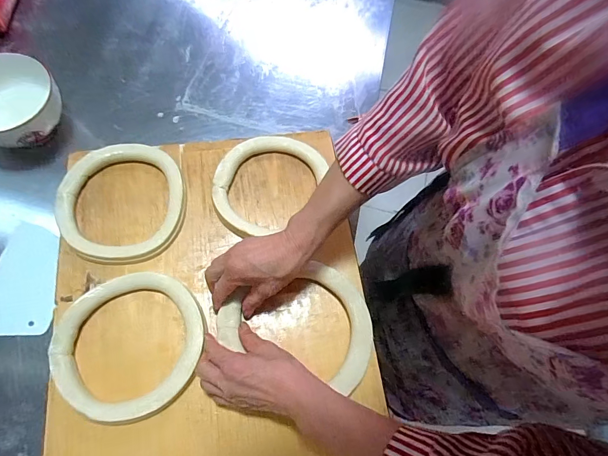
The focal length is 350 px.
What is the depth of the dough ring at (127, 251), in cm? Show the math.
Opposite edges: (54, 203), (185, 203)
Actual size ≈ 18.2 cm
Size in the image = 185 − 54 = 131 px
Distance = focal length × actual size ÷ size in the image = 350 × 18.2 ÷ 131 = 48.6 cm
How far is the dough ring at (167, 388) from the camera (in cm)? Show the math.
Opposite edges: (48, 348), (202, 348)
Actual size ≈ 18.7 cm
Size in the image = 202 − 48 = 154 px
Distance = focal length × actual size ÷ size in the image = 350 × 18.7 ÷ 154 = 42.5 cm
